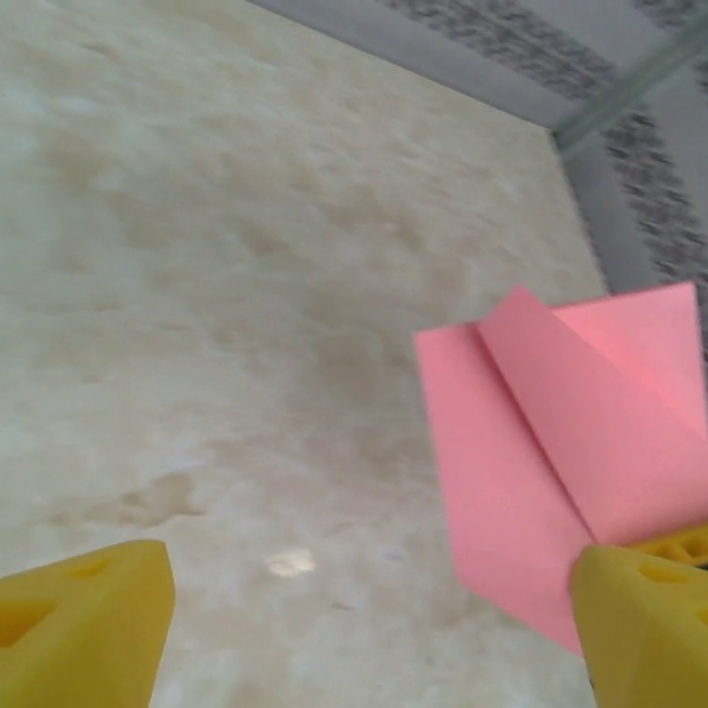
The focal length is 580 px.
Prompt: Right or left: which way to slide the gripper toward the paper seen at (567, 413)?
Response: right

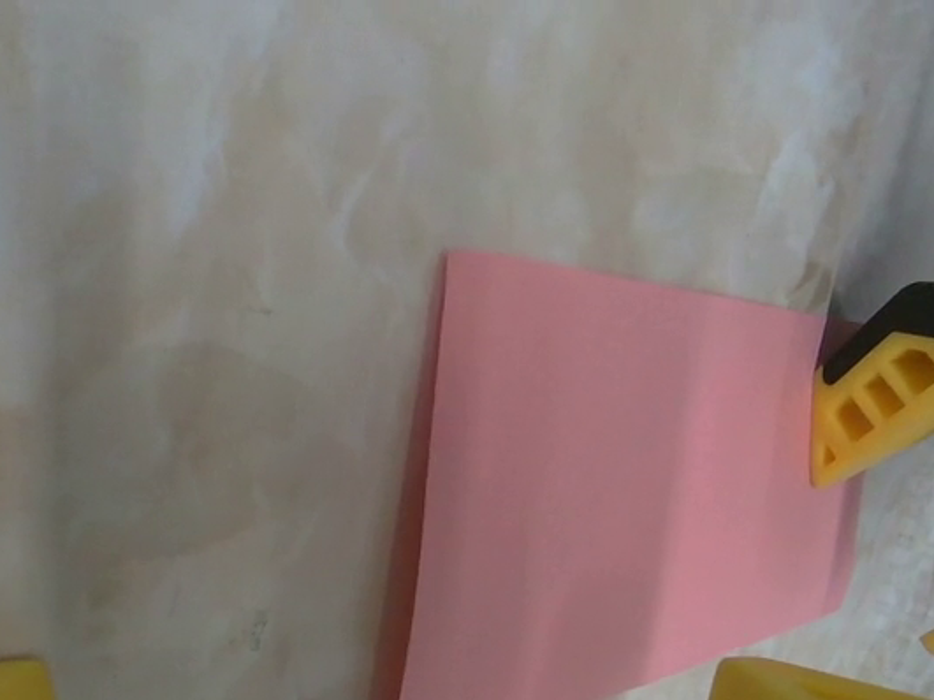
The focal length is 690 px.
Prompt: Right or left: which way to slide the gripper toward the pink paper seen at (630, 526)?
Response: right

